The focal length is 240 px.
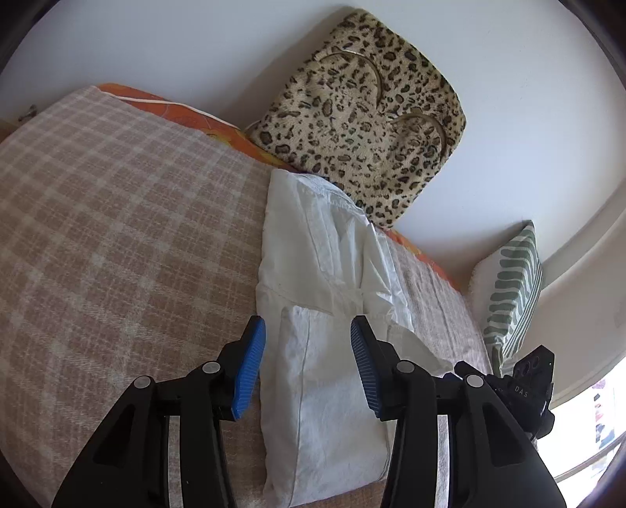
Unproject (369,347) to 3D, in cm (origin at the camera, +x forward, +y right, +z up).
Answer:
(9.1, 2.5, -3.6)

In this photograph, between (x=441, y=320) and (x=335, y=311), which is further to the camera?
(x=441, y=320)

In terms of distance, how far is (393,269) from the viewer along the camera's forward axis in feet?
1.30

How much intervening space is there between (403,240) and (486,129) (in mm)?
394

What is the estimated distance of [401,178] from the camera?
0.46m

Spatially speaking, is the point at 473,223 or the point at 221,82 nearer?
the point at 221,82

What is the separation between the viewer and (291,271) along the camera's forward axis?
231 millimetres

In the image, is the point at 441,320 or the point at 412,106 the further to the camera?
the point at 441,320

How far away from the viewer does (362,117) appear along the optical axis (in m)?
0.39

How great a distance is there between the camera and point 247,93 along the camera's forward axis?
1.308 feet

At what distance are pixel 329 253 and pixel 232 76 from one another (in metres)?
0.41

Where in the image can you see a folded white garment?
(321, 313)

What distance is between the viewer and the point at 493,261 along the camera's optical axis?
719mm

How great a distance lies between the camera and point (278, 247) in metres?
0.25

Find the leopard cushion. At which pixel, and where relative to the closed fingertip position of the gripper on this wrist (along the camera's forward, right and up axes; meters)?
(364,121), offset (0.263, 0.105, 0.293)

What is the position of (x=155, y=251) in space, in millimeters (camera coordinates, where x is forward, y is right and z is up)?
(174, -130, 6)

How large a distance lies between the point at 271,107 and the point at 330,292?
34.1 centimetres

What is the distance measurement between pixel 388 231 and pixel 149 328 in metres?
0.52

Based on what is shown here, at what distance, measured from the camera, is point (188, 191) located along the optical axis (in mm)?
234

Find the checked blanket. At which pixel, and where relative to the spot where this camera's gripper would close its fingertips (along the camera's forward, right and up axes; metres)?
(117,219), offset (0.032, -0.169, 0.070)
